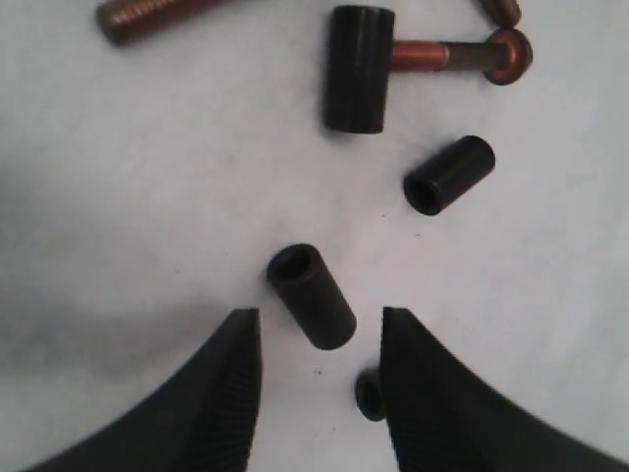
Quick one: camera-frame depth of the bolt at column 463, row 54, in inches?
about 6.7 in
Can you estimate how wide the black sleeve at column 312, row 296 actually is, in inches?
about 0.7 in
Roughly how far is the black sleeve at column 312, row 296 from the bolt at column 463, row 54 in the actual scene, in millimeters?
about 99 mm
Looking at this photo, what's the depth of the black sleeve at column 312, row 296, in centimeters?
about 14.9 cm
